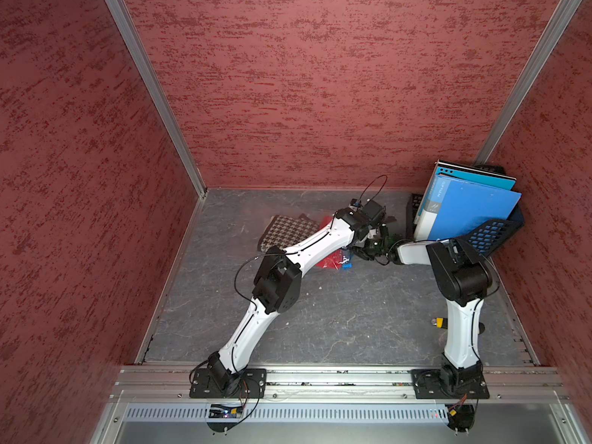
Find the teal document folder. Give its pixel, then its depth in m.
(443, 169), 0.876 m
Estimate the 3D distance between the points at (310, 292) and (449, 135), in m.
0.785
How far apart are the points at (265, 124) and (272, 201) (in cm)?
33.0
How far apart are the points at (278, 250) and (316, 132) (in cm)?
59.2
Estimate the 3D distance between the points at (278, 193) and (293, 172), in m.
0.121
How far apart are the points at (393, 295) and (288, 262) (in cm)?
49.6
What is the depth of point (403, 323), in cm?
86.7
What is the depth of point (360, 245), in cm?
85.4
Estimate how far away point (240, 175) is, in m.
1.211
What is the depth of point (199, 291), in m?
0.932
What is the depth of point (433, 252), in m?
0.592
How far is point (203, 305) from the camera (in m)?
0.897
